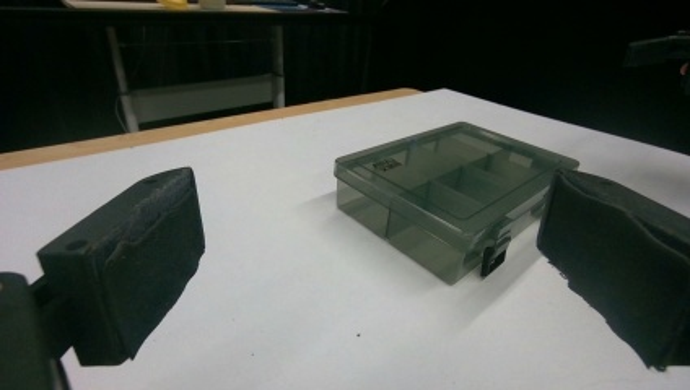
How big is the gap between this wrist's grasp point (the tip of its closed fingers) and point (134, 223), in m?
0.068

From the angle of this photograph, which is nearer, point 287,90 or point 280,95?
point 280,95

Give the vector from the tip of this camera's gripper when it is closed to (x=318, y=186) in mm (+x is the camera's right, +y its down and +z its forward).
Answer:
(-37, -11, 243)

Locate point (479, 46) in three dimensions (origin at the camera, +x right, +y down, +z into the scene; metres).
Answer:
(0.418, -0.466, 1.098)

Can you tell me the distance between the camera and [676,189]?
40.9 cm

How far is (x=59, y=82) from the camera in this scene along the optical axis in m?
1.564

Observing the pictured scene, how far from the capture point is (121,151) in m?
0.390

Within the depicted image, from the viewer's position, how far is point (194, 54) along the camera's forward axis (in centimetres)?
189.7

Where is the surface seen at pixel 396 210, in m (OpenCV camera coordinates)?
(0.037, 0.011, 0.258)

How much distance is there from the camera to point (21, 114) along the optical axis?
52.91 inches

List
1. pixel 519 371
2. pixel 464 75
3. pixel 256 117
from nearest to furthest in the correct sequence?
pixel 519 371
pixel 256 117
pixel 464 75

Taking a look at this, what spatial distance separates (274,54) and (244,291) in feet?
6.030

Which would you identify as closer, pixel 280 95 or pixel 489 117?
pixel 489 117

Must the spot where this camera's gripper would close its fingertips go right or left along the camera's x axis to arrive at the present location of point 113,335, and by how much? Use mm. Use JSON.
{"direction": "left", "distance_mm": 49}

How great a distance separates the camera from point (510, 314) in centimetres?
22.7

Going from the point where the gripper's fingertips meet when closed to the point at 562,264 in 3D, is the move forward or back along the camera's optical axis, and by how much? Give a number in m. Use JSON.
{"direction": "back", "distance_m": 0.030}

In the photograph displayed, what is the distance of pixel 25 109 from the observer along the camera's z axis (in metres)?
1.343

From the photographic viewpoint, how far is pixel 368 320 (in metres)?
0.215

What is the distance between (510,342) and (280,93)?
188.1 cm

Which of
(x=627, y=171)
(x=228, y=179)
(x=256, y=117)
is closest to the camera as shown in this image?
(x=228, y=179)

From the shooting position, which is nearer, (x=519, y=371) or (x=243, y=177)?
(x=519, y=371)

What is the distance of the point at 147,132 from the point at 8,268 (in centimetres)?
30.3

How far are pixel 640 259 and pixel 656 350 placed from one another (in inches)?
0.61

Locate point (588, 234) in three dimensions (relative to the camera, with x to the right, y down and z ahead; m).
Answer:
(0.052, 0.008, 0.075)

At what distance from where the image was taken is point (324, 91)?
2666 mm

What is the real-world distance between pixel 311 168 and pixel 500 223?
20.7 cm

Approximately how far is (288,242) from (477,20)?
1.101m
